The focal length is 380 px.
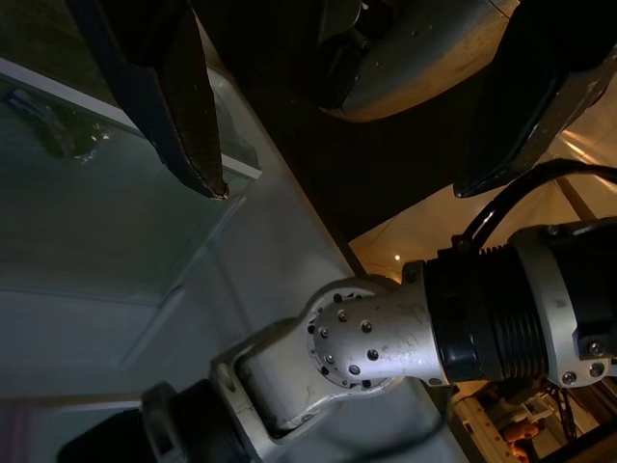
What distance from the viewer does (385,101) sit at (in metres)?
0.430

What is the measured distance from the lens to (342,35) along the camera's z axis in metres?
0.451

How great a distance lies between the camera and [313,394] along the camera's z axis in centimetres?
18.7

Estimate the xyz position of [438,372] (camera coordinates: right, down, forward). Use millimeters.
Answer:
(56, 60, 169)

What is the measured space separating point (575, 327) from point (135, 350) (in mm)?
564

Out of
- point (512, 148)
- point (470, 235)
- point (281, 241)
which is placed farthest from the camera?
point (281, 241)

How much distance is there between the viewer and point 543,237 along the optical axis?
0.531ft

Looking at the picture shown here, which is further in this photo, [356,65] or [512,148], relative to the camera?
[356,65]

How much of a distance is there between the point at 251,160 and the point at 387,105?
0.569 feet

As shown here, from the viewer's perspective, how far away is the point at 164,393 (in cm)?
19.9

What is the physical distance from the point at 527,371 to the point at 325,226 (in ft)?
0.828

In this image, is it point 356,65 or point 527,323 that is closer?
point 527,323

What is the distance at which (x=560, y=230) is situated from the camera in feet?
0.532

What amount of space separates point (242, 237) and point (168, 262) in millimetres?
154

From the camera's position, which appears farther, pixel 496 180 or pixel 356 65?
pixel 356 65

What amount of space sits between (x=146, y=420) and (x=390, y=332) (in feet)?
0.413

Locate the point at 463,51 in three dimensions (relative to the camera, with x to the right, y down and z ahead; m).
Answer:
(0.145, -0.176, 0.362)

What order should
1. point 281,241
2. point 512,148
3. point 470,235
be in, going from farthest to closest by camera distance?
1. point 281,241
2. point 470,235
3. point 512,148

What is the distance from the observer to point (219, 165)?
0.340 feet

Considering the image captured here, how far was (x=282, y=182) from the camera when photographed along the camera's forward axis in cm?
44.0

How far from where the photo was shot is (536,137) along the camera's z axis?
3.17 inches

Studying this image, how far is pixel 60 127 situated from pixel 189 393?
1.345ft

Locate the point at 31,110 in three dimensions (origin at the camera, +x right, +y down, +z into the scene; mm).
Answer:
(-320, -144, 431)
